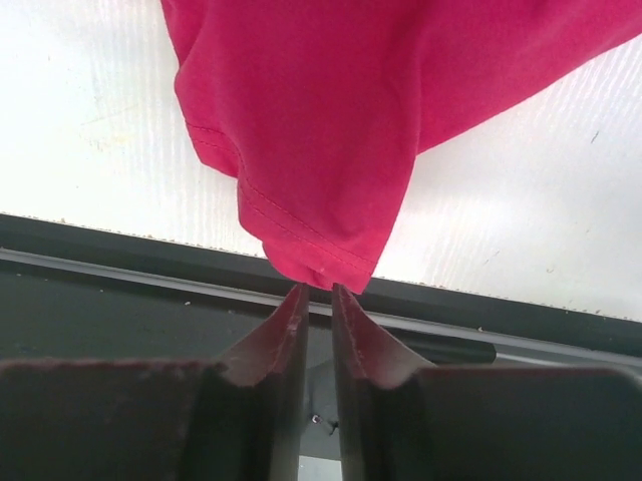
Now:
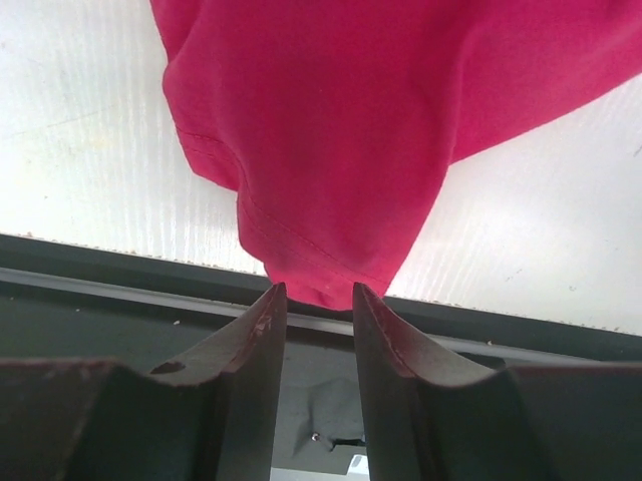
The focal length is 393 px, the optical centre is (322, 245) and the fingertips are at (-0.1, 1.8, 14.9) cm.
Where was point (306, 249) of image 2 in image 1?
[297, 227]
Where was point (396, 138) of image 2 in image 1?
[372, 128]
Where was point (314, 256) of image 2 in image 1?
[304, 233]
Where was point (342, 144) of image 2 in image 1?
[326, 134]
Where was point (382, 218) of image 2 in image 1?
[363, 200]
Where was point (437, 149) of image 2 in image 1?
[406, 138]
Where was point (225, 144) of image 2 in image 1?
[226, 135]
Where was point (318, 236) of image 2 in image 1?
[307, 215]
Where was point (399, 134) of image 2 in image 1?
[374, 125]
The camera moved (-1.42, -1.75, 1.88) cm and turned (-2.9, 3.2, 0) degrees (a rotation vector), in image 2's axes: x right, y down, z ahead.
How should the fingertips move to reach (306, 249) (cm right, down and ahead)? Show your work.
In image 1: (297, 227)
Lens distortion: small
Corrected for the turn = (297, 227) rotated by (2.9, -3.2, 0) degrees = (275, 207)
Parallax in y = 207 − 249 = -42 px
Pixels from centre = 207 − 245 = -38 px
Depth = (focal length × move down − pixels from centre × move ahead) / parallax = (393 × (-1.75) − (-38) × 1.88) / (-42) = (-687.75 − (-71.44)) / (-42) = -616.31 / (-42) = 14.7 cm
Right of the camera = (x − centre x) × depth / focal length = (306 − 322) × 14.7 / 393 = -0.6 cm
Down from the camera = (y − centre y) × depth / focal length = (249 − 245) × 14.7 / 393 = 0.1 cm
From the fingertips = (right, down, depth) − fingertips = (-0.6, 0.1, 14.7) − (-0.1, 1.8, 14.9) = (-0.5, -1.7, -0.2) cm
Between the fingers? maybe
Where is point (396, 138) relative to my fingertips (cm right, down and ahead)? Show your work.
In image 1: (372, 128)
Lens distortion: small
Corrected for the turn = (372, 128) rotated by (2.9, -3.2, 0) degrees = (350, 107)
Parallax in x = 350 − 396 = -46 px
Pixels from centre = 350 − 322 = 28 px
Depth = (focal length × move right − pixels from centre × move ahead) / parallax = (393 × (-1.42) − 28 × 1.88) / (-46) = (-558.06 − 52.64) / (-46) = -610.7 / (-46) = 13.3 cm
Right of the camera = (x − centre x) × depth / focal length = (396 − 322) × 13.3 / 393 = 2.5 cm
Down from the camera = (y − centre y) × depth / focal length = (138 − 245) × 13.3 / 393 = -3.6 cm
From the fingertips = (right, down, depth) − fingertips = (2.5, -3.6, 13.3) − (-0.1, 1.8, 14.9) = (2.6, -5.4, -1.6) cm
Between the fingers? no
